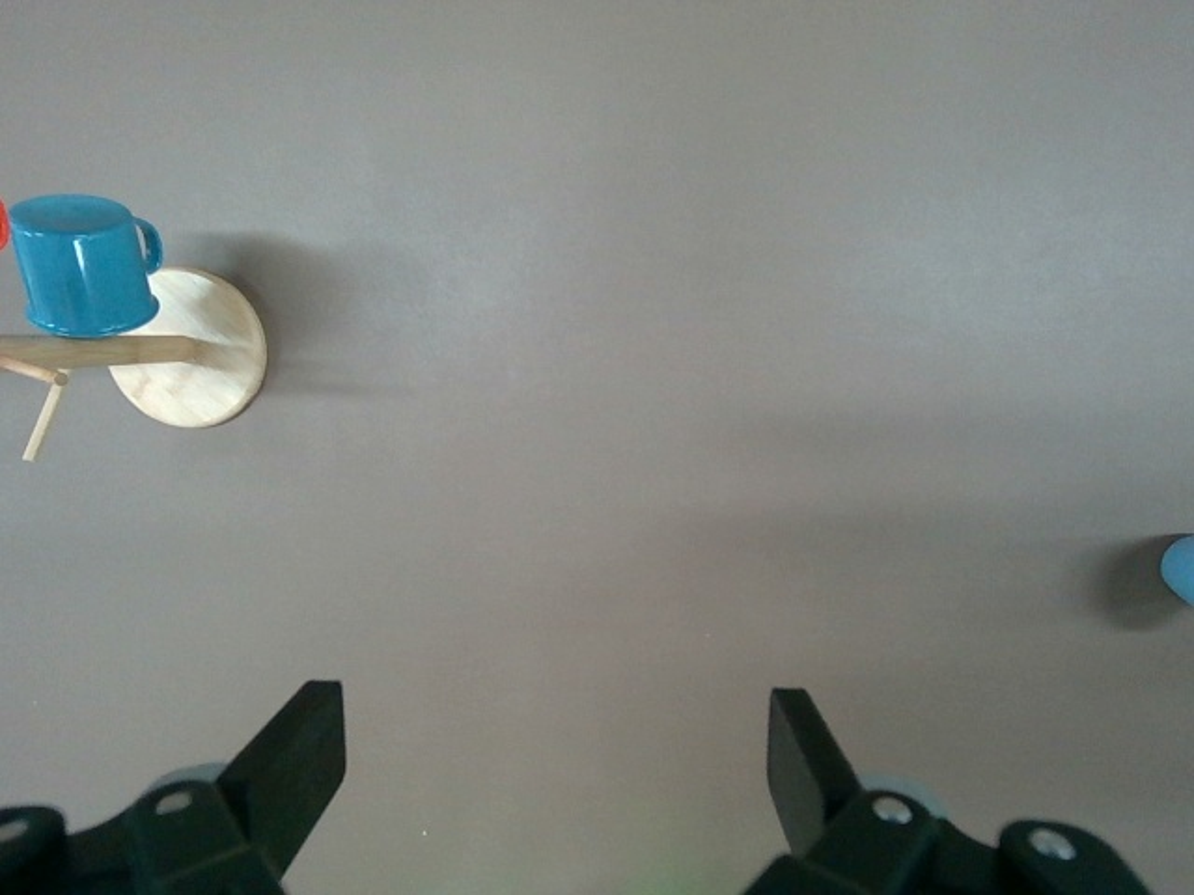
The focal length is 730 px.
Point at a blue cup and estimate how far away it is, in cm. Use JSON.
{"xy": [84, 265], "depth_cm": 43.9}
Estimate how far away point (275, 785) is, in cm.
12.1
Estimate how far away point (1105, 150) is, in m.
0.57
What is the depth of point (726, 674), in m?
0.65
